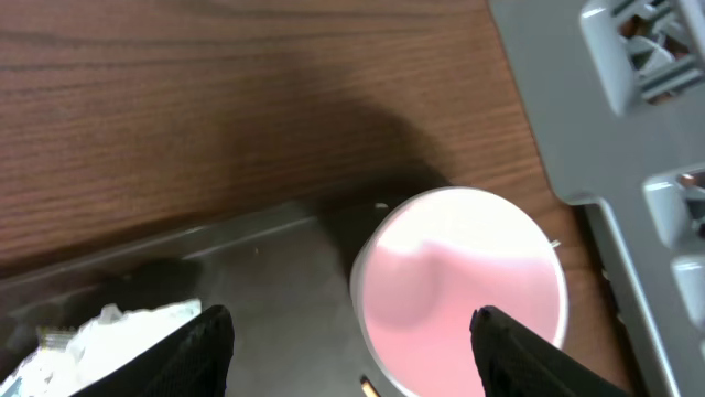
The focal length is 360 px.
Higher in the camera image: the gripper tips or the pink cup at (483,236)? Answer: the pink cup at (483,236)
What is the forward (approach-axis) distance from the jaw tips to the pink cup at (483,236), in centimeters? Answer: 4.9 cm
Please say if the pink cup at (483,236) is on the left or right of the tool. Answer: right
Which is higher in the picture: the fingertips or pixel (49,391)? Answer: the fingertips
